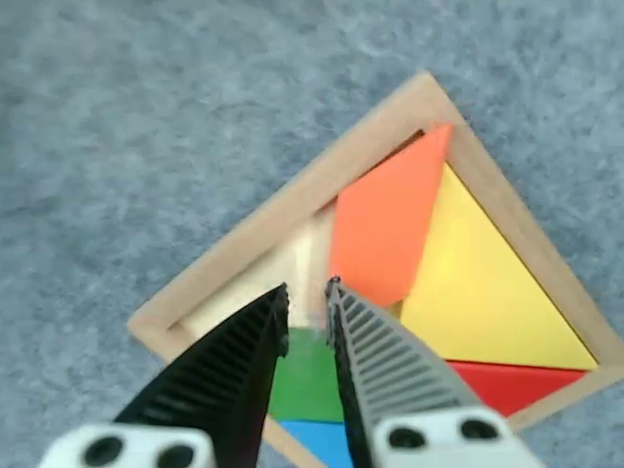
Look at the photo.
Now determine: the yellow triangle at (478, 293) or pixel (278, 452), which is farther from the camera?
My answer is pixel (278, 452).

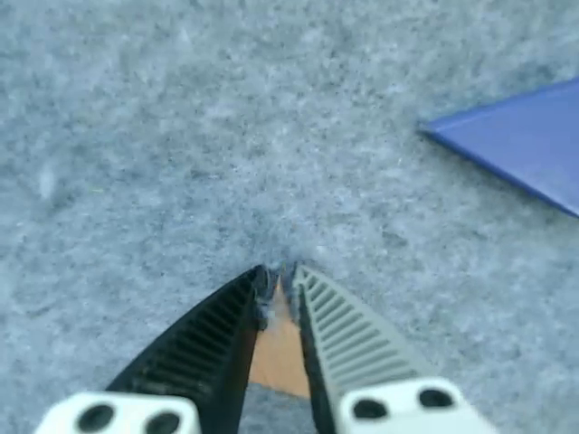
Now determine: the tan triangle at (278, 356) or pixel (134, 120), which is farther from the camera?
My answer is the tan triangle at (278, 356).

